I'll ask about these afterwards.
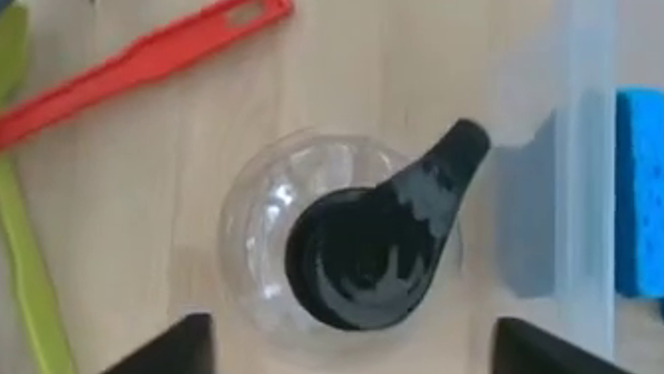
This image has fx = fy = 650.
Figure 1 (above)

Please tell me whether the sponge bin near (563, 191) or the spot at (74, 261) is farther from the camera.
The more distant is the spot at (74, 261).

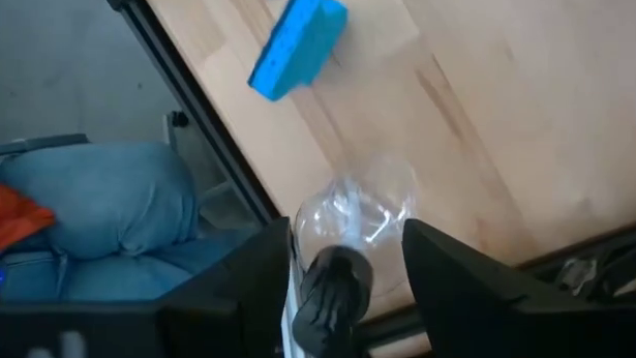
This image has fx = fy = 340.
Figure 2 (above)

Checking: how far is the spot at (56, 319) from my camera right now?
It's roughly 0.036 m from the lens.

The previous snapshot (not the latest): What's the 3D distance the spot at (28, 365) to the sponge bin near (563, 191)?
Roughly 0.247 m in a straight line.

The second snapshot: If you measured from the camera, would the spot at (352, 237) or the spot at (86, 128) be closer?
The spot at (352, 237), I think.

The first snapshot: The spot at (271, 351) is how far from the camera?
Estimated at 0.296 m.

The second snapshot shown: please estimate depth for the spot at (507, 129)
Close to 0.257 m.

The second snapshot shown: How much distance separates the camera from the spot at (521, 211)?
Its depth is about 0.270 m.

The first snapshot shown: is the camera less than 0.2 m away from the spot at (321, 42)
nope

